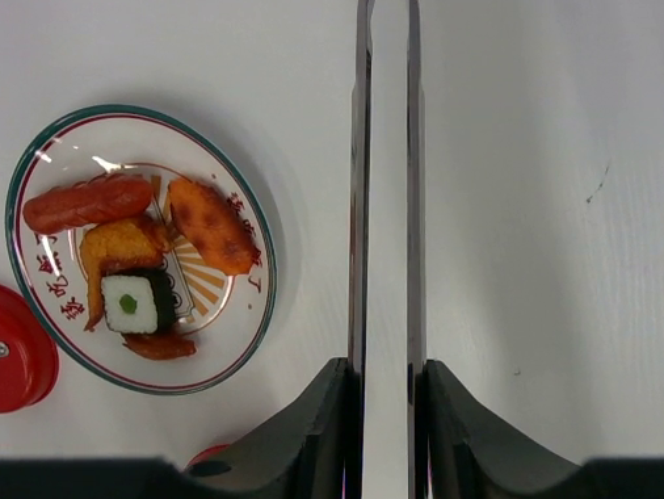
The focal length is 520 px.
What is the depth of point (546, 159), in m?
0.30
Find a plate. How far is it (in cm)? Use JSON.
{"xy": [225, 310], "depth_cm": 36.4}
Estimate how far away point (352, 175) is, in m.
0.33
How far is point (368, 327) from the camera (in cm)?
35.6
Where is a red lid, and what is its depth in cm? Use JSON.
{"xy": [15, 376], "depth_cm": 39.3}
